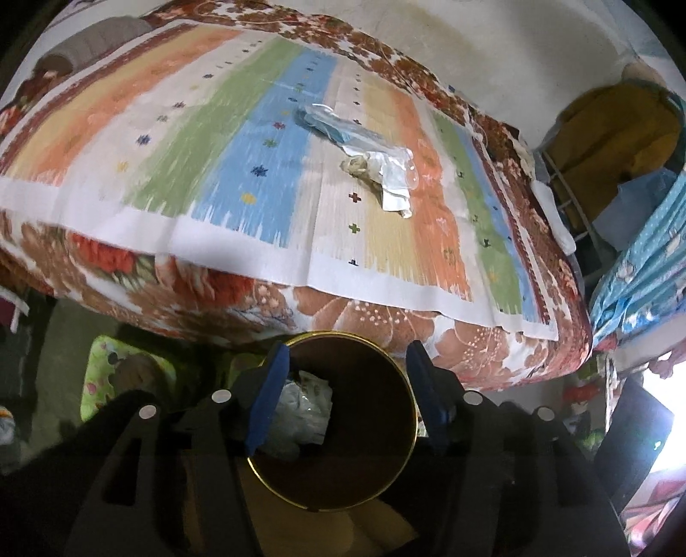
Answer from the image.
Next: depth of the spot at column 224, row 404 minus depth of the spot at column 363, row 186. Roughly -32.4 centimetres.
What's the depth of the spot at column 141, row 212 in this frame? Roughly 21.9 centimetres.
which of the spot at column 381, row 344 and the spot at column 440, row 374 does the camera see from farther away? The spot at column 381, row 344.
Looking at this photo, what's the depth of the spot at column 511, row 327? Roughly 44.0 centimetres.
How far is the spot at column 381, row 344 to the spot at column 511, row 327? Roughly 29.0 centimetres.
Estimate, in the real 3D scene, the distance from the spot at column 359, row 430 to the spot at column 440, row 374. Roughly 39.2 centimetres.
